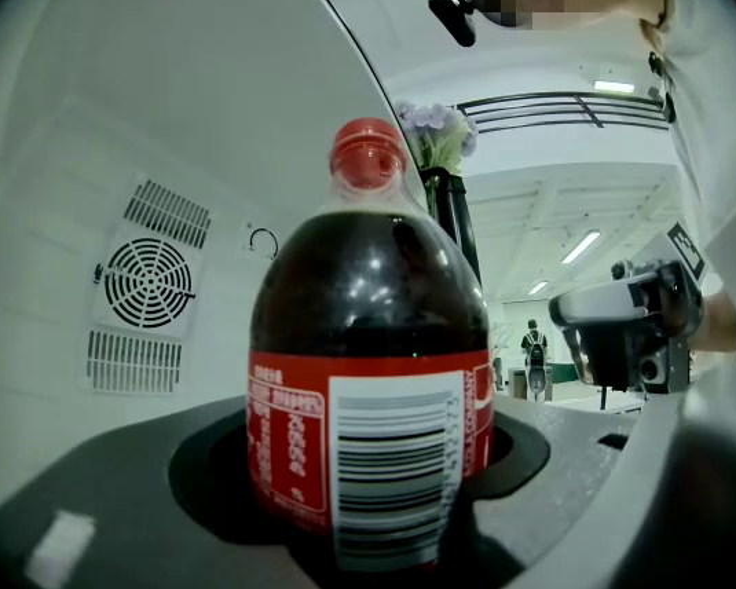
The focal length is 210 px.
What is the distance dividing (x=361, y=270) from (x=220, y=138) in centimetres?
20.1

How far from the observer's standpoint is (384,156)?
103mm

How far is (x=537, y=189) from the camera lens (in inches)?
71.20

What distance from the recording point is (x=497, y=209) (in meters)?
2.29

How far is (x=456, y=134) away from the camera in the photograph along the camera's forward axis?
0.724ft

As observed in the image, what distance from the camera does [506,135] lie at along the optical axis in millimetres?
1577

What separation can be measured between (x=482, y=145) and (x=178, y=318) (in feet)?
8.41

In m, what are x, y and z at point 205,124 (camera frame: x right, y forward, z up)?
(-0.144, 0.122, 0.150)

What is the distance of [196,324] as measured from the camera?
18.4 centimetres

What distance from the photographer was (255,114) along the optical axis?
0.13 m

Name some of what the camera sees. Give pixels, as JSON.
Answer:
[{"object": "round fan grille", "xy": [147, 277]}]

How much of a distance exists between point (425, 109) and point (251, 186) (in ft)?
0.81

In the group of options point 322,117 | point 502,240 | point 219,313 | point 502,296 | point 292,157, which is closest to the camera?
point 322,117

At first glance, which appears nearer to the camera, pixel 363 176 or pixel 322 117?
pixel 363 176

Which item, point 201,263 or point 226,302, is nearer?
point 201,263

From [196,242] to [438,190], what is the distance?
29.7cm

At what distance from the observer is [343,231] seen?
3.53 inches

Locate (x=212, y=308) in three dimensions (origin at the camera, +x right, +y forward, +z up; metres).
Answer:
(-0.175, 0.202, -0.017)
